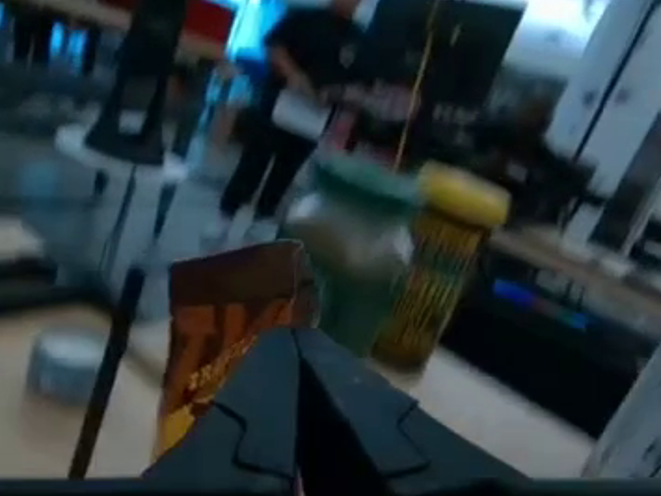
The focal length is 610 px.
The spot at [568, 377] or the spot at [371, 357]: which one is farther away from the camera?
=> The spot at [568, 377].
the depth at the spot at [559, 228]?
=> Approx. 286.4 centimeters.
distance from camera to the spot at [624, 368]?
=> Approx. 189.2 centimeters.
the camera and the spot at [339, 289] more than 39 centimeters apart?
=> No.
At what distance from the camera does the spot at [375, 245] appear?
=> Approx. 23.0 centimeters.
